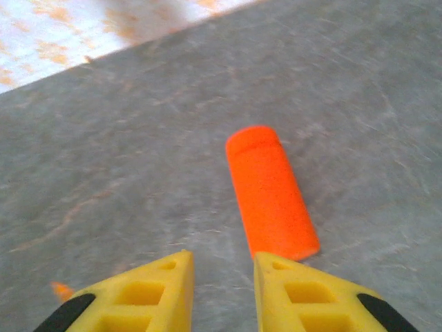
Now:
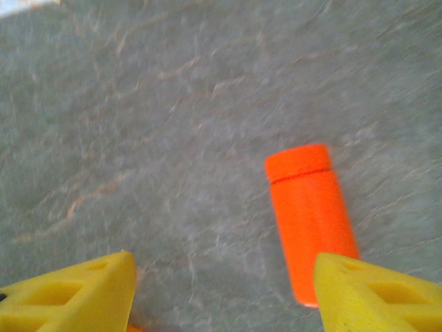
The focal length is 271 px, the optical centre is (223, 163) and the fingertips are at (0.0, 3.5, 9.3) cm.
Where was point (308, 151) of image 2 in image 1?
[258, 131]
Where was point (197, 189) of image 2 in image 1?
[177, 187]
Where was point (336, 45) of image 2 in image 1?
[288, 67]
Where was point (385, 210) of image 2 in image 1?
[337, 186]
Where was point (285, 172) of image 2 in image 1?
[241, 150]
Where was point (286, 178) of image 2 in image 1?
[242, 155]
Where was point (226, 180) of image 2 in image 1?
[201, 177]
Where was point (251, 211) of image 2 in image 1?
[221, 200]
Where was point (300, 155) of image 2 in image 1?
[252, 134]
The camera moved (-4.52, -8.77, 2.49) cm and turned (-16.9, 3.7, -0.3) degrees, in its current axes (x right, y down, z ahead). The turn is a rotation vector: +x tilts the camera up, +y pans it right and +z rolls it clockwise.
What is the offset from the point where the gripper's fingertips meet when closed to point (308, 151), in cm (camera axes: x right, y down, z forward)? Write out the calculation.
Same point in image 1: (258, 131)
Lens distortion: small
Without the rotation = (258, 131) rotated by (16.9, -3.7, 0.3) degrees = (243, 45)
Parallax in y = 45 − 151 = -106 px
Pixels from centre = 45 − 163 = -118 px
Depth = (focal length × move down − pixels from centre × move ahead) / parallax = (271 × (-8.77) − (-118) × 2.49) / (-106) = (-2376.67 − (-293.82)) / (-106) = -2082.85 / (-106) = 19.6 cm
Right of the camera = (x − centre x) × depth / focal length = (308 − 223) × 19.6 / 271 = 6.1 cm
Down from the camera = (y − centre y) × depth / focal length = (151 − 163) × 19.6 / 271 = -0.9 cm
Offset = (right, down, depth) − fingertips = (6.1, -0.9, 19.6) − (0.0, 3.5, 9.3) = (6.1, -4.4, 10.3) cm
Between the fingers? no
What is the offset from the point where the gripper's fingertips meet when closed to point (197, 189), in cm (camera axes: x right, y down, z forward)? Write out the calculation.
Same point in image 1: (177, 187)
Lens distortion: small
Without the rotation = (177, 187) rotated by (16.9, -3.7, 0.3) degrees = (158, 106)
Parallax in y = 106 − 189 = -83 px
Pixels from centre = 106 − 163 = -57 px
Depth = (focal length × move down − pixels from centre × move ahead) / parallax = (271 × (-8.77) − (-57) × 2.49) / (-83) = (-2376.67 − (-141.93)) / (-83) = -2234.74 / (-83) = 26.9 cm
Right of the camera = (x − centre x) × depth / focal length = (197 − 223) × 26.9 / 271 = -2.6 cm
Down from the camera = (y − centre y) × depth / focal length = (189 − 163) × 26.9 / 271 = 2.6 cm
Offset = (right, down, depth) − fingertips = (-2.6, 2.6, 26.9) − (0.0, 3.5, 9.3) = (-2.6, -0.9, 17.6) cm
Between the fingers? no
